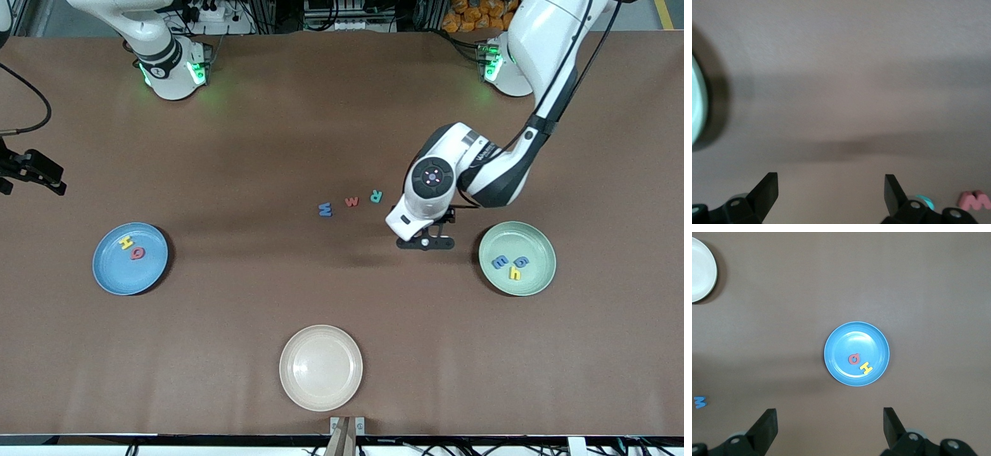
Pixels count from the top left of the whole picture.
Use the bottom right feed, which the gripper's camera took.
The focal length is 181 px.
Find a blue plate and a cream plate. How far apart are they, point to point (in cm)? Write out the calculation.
Blue plate: at (851, 337), depth ≈ 56.0 cm
Cream plate: at (701, 269), depth ≈ 54.9 cm
Offset in the image plane ≈ 50.3 cm
Depth offset = 56.0 - 54.9 = 1.1 cm
Total distance = √(offset in the image plane² + depth offset²) = √(50.3² + 1.1²) = 50.3 cm
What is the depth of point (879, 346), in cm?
55.8
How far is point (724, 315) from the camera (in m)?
0.565
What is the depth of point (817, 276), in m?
0.556
